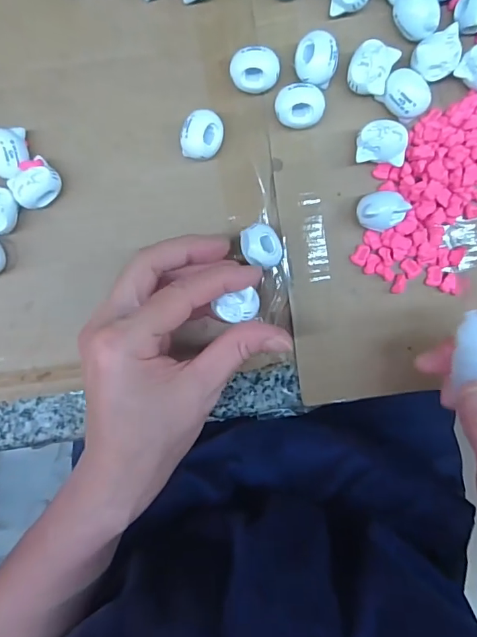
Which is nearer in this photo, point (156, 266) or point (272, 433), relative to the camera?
point (156, 266)

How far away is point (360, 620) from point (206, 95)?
0.285 metres

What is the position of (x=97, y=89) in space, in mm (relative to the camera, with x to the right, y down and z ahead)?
(-81, -132, 251)

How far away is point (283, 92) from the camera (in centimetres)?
23.0

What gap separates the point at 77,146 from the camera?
0.833 ft

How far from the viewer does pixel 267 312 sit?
26.5 centimetres

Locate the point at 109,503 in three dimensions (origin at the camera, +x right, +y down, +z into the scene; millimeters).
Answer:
(-60, 85, 213)

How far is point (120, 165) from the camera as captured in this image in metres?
0.254

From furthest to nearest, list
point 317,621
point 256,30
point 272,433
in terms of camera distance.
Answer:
1. point 272,433
2. point 256,30
3. point 317,621

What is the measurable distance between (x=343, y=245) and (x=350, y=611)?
0.187m

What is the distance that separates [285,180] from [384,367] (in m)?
0.124

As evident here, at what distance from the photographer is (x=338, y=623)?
0.216 meters

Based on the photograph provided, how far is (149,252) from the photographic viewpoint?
8.54 inches

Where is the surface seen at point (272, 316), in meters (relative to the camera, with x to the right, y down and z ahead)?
(0.020, -0.002, 0.265)

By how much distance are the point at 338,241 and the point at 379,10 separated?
127 mm

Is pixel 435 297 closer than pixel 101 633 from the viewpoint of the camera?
No

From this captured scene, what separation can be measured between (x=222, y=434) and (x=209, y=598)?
17.8 cm

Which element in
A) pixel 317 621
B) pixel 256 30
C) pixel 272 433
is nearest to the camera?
pixel 317 621

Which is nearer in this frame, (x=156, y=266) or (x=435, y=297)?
(x=156, y=266)

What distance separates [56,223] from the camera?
0.261 metres

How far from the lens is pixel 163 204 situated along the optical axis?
0.257m

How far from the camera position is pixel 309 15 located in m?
0.239

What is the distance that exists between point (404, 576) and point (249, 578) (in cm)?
9.2
